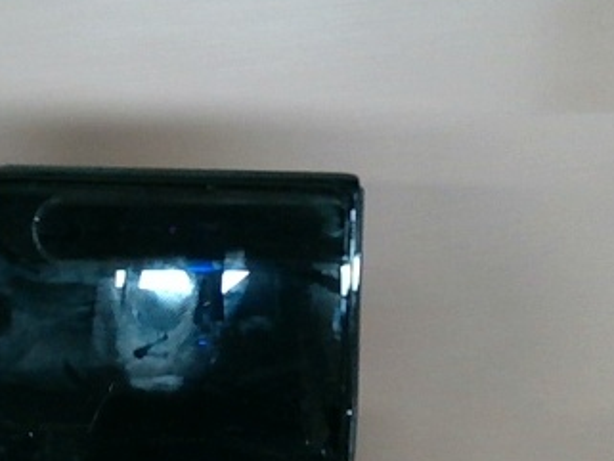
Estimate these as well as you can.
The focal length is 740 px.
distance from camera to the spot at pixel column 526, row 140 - 212 millimeters
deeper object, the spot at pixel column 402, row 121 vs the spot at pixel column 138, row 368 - the spot at pixel column 402, row 121
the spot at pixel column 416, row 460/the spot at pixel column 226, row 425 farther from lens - the spot at pixel column 416, row 460
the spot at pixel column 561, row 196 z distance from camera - 217 millimeters
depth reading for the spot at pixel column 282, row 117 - 198 millimeters
